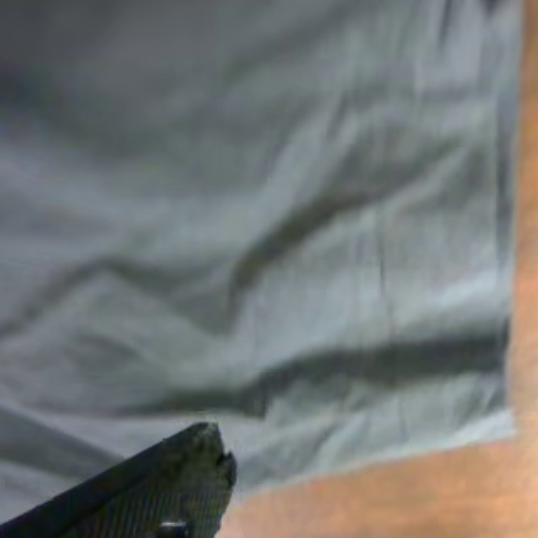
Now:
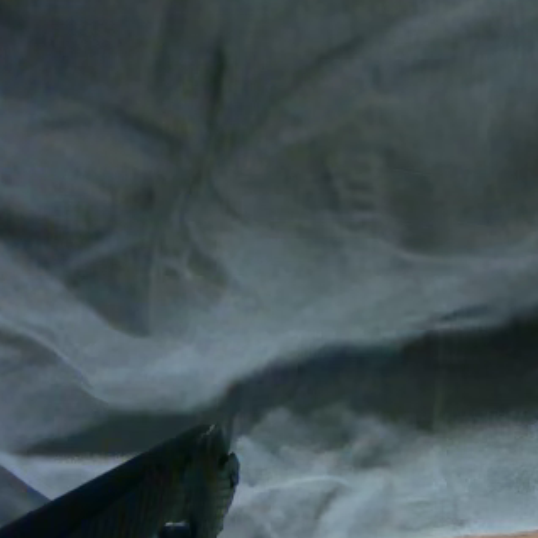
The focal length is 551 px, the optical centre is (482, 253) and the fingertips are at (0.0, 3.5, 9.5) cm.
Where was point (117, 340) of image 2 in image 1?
[198, 341]
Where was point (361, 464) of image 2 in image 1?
[352, 408]
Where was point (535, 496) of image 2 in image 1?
[445, 420]
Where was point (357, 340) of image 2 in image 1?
[349, 345]
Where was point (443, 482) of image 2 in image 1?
[398, 416]
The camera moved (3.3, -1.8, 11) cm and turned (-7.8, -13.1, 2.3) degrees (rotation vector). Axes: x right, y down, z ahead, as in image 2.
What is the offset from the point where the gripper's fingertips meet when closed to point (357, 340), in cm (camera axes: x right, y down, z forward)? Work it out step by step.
Same point in image 1: (349, 345)
Lens distortion: small
Corrected for the turn = (349, 345) rotated by (7.8, 13.1, -2.3) degrees = (481, 270)
Disparity in x = 481 − 357 = 124 px
Pixels from centre = 481 − 482 = -1 px
Depth = (focal length × move right − pixels from centre × move ahead) / disparity = (551 × 3.3 − (-1) × 11) / 124 = (1818.3 − (-11)) / 124 = 1829.3 / 124 = 14.8 cm
Right of the camera = (x − centre x) × depth / focal length = (357 − 482) × 14.8 / 551 = -3.4 cm
Down from the camera = (y − centre y) × depth / focal length = (340 − 253) × 14.8 / 551 = 2.3 cm
From the fingertips = (right, down, depth) − fingertips = (-3.4, 2.3, 14.8) − (0.0, 3.5, 9.5) = (-3.4, -1.2, 5.3) cm
Between the fingers? no
